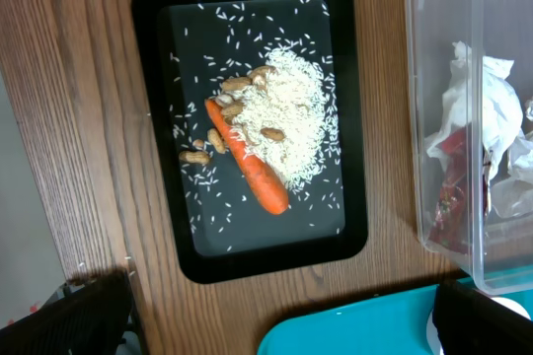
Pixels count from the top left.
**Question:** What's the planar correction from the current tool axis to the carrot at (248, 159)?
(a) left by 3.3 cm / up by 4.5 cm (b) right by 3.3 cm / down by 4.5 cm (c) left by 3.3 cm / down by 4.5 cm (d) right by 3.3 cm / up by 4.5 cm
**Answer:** (c)

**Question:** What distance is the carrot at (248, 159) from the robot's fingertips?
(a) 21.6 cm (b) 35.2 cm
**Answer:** (a)

